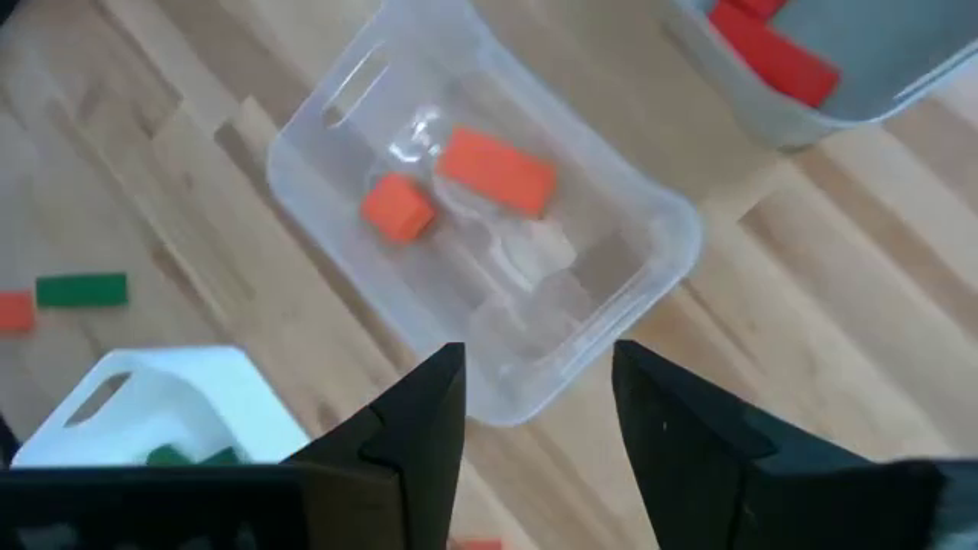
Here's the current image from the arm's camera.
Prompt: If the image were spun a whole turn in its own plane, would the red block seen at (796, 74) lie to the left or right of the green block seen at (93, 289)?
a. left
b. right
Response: b

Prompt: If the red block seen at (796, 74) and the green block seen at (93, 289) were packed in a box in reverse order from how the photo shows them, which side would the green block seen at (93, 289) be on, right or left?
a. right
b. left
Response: a

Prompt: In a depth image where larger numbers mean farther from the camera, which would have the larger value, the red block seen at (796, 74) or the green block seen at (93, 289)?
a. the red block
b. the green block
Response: b

